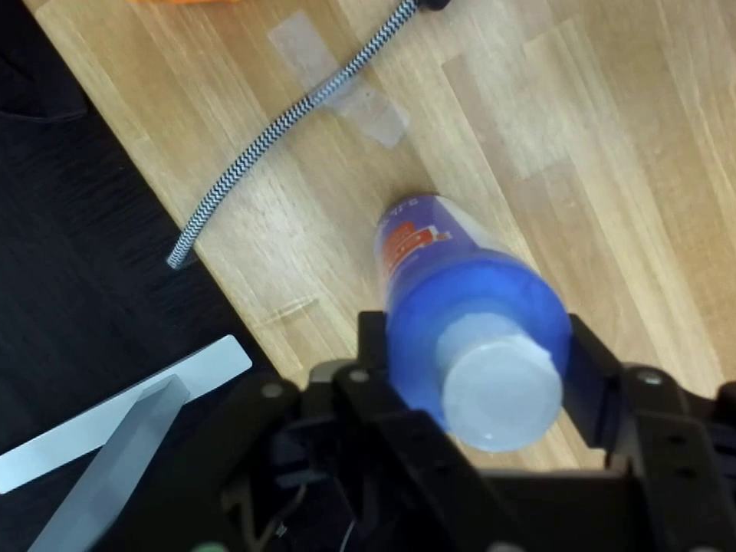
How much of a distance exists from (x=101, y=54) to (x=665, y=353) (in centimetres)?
31.2

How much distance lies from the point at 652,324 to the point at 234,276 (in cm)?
21.7

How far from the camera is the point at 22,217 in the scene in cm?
101.6

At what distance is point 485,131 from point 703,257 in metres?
0.128

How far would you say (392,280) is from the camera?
183 mm

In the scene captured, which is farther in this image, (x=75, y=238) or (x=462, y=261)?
(x=75, y=238)

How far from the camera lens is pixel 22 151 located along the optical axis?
97.6 cm

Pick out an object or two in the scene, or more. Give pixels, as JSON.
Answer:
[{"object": "braided cable", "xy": [294, 115]}]

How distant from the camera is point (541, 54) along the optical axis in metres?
0.247

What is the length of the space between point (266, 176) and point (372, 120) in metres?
0.056

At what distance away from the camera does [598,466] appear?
327mm

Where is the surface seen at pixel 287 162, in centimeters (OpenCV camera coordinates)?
(-3.8, -5.3, 26.5)

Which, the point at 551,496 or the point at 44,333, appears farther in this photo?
the point at 44,333

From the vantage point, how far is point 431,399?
0.485 feet

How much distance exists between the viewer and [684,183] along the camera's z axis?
0.875 ft

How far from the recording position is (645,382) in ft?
0.403

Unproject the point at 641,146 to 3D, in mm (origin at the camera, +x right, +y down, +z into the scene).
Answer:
(127, -60, 261)

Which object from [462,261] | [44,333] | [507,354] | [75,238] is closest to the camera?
[507,354]
